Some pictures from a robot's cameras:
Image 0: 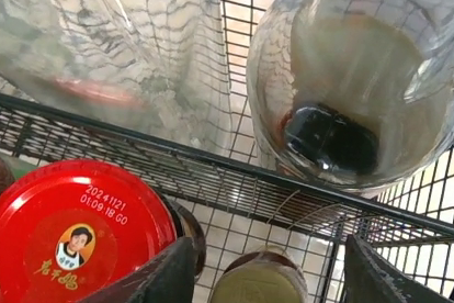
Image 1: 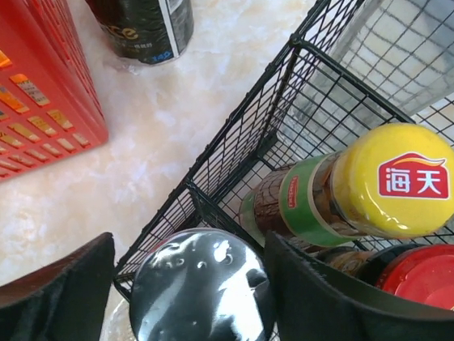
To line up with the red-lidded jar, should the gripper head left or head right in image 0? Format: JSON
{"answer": "left"}
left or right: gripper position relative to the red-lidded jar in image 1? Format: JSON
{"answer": "left"}
